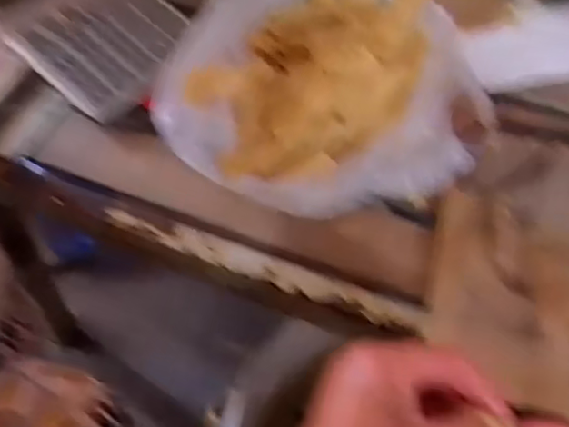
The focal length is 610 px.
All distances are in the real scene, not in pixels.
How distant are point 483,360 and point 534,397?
1.28 inches

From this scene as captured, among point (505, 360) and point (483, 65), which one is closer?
point (505, 360)

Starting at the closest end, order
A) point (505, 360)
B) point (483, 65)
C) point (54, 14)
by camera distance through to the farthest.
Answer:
point (505, 360) < point (54, 14) < point (483, 65)

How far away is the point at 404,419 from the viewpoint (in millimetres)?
269

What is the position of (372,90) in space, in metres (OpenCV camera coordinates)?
(0.062, -0.087, 0.438)

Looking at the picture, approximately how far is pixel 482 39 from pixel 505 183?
0.677ft

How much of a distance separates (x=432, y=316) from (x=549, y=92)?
0.840 feet

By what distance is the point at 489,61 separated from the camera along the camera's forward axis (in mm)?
553

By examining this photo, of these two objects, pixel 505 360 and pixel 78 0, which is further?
pixel 78 0

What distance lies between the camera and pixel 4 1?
489 mm

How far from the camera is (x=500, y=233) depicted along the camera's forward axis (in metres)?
0.425

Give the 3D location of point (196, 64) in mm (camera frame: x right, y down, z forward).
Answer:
(-62, -105, 427)

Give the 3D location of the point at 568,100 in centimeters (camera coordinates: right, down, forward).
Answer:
(23.7, -9.5, 53.1)

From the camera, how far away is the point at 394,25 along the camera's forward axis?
493 millimetres

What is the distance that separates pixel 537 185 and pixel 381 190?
0.097 meters

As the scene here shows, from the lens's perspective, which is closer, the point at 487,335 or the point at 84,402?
the point at 84,402

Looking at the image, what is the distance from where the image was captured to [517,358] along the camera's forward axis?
0.371 metres

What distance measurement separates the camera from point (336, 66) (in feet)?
1.462

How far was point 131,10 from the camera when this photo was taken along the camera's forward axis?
503 mm

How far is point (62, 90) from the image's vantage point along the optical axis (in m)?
0.470

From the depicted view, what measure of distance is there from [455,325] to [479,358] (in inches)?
0.93

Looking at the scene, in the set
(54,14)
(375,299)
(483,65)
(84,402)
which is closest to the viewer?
(84,402)

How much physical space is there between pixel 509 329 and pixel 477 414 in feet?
0.330
